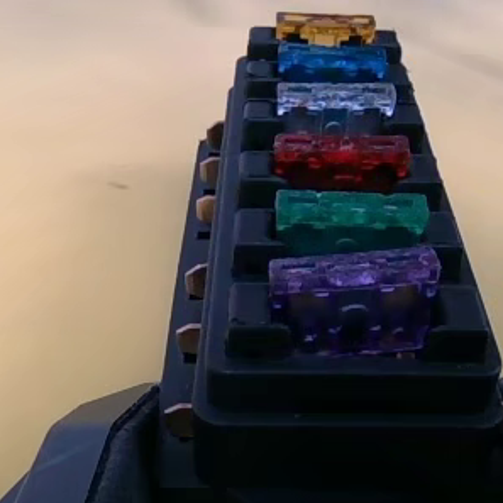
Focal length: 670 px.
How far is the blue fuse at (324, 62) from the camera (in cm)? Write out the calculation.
Physical size ≈ 2.3 cm
Edge pixels: (278, 61), (386, 65)
Size in pixels = sqrt((386 - 278)^2 + (65 - 61)^2) = 108 px
Depth = focal length * physical size / size in pixels = 670 * 2.3 / 108 = 14.3 cm
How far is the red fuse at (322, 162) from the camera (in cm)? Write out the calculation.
Physical size ≈ 2.3 cm
Edge pixels: (275, 162), (409, 162)
Size in pixels = 409 - 275 = 134 px
Depth = focal length * physical size / size in pixels = 670 * 2.3 / 134 = 11.5 cm
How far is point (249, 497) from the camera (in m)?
0.085
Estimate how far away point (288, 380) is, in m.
0.081
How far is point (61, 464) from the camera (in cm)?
7.0
